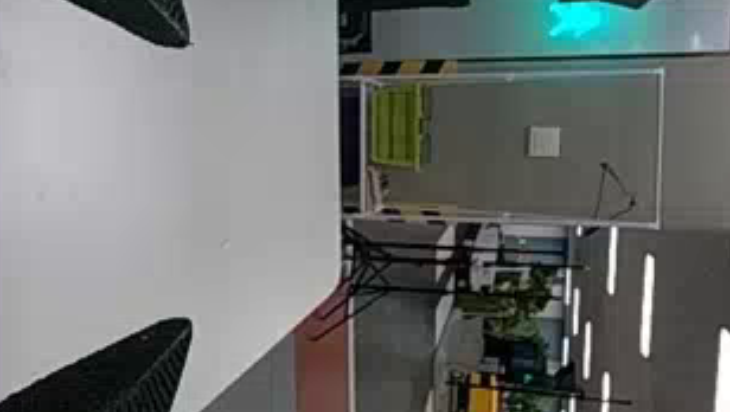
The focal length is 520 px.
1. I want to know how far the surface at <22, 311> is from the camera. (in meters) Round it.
The camera is separated from the surface at <22, 311> by 0.3 m.
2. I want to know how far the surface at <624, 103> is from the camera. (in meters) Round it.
The camera is separated from the surface at <624, 103> by 2.0 m.
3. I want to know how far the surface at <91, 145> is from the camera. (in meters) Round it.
The camera is separated from the surface at <91, 145> by 0.3 m.
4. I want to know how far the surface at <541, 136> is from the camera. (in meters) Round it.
The camera is separated from the surface at <541, 136> by 2.1 m.
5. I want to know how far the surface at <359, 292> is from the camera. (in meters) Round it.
The camera is separated from the surface at <359, 292> by 3.2 m.
